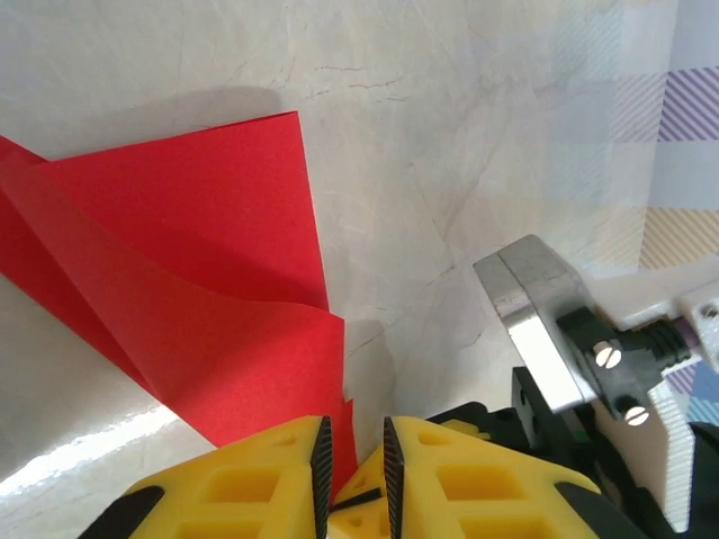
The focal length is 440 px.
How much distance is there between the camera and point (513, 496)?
0.064 metres

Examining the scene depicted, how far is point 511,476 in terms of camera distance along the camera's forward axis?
0.067m

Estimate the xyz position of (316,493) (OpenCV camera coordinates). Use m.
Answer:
(-0.008, 0.039, 0.077)

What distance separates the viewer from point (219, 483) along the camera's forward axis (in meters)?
0.069

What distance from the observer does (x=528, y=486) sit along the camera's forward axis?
0.062m

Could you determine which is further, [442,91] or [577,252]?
[577,252]

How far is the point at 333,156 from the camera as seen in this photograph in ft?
0.451

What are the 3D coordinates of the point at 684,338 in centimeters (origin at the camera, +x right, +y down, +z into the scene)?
(7.6, 1.6, 10.3)

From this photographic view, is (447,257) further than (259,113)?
Yes

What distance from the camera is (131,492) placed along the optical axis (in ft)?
0.201

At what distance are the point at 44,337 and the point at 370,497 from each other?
117 mm

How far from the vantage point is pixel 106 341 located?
0.095 metres

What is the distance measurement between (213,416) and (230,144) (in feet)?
0.235

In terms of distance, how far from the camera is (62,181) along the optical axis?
0.084 meters

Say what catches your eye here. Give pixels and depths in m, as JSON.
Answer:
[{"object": "paper", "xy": [204, 293], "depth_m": 0.110}]

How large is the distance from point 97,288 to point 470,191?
0.162m

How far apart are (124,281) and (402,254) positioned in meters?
0.104

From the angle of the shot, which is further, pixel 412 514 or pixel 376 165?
pixel 376 165
